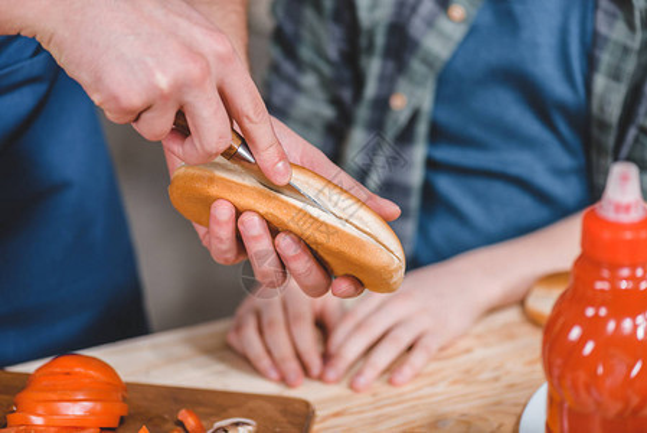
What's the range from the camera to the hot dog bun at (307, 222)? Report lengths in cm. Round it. Approximately 62 centimetres.
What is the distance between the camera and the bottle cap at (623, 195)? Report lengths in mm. It's roughly 517 millimetres from the lens.
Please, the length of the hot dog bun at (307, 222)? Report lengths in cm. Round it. 16 centimetres or so.
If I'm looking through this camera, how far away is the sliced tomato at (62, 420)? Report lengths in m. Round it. Looks like 0.62 metres.
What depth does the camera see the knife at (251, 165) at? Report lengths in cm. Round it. That's 62 centimetres.
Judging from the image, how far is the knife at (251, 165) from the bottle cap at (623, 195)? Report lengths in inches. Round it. Roughly 9 inches.
